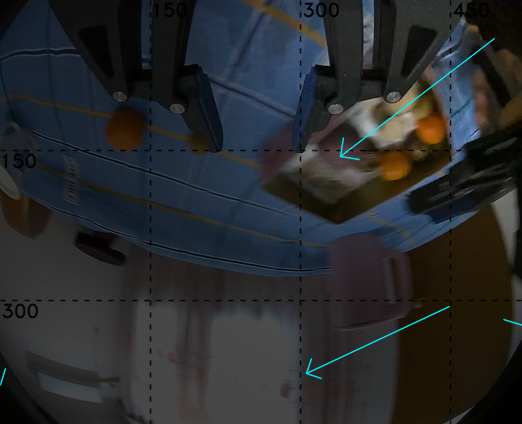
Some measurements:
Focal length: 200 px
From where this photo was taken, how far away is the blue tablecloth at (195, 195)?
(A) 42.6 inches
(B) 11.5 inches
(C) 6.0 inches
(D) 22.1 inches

(B)

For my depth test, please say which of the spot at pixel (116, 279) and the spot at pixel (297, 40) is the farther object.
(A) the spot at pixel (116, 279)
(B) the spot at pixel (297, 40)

(A)

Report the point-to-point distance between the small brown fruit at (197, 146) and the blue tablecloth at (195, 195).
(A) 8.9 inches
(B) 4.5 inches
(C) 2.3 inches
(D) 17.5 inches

(B)

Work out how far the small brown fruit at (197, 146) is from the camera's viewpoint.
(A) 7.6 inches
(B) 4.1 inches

(A)

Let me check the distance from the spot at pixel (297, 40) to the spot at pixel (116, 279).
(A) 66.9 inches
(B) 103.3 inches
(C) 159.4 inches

(B)

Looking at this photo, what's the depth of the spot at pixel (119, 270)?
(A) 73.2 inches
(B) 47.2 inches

(A)

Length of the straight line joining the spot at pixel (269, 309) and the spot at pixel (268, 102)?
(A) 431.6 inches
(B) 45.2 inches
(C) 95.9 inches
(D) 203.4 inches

(B)

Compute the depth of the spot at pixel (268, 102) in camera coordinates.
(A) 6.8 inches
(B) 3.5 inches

(A)

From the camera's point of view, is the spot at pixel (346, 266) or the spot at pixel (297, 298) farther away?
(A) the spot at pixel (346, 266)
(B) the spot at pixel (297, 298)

(B)

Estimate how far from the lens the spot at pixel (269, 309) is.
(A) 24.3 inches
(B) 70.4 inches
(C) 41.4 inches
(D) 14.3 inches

(C)

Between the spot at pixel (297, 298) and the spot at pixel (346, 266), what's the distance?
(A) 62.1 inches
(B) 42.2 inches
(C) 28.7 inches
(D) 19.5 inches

(C)

